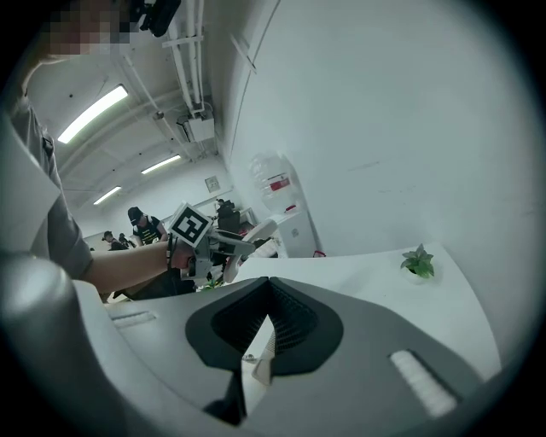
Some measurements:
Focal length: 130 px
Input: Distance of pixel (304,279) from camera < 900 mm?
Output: Yes
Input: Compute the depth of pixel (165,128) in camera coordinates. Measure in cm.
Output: 218.4 cm
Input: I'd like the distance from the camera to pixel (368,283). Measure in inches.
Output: 12.0 in
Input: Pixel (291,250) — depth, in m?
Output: 0.962 m
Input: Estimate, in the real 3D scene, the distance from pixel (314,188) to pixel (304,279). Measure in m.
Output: 0.585 m
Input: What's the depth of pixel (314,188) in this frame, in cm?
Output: 81.9 cm
